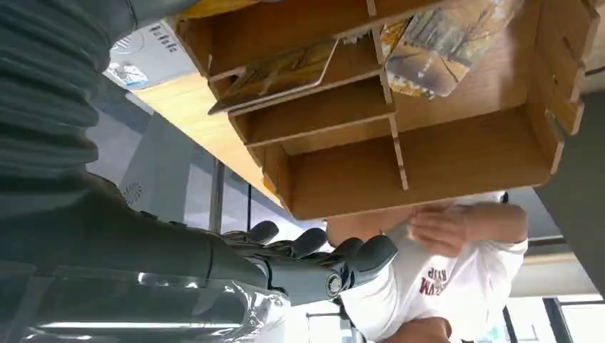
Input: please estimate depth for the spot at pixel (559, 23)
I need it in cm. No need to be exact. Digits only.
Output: 17
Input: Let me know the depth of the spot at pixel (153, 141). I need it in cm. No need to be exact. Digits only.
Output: 135
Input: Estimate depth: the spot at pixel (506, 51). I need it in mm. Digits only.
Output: 210
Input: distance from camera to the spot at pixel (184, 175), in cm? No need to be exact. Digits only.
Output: 141
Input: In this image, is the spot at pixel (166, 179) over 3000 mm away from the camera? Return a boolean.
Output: False
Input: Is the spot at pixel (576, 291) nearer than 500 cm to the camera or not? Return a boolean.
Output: True
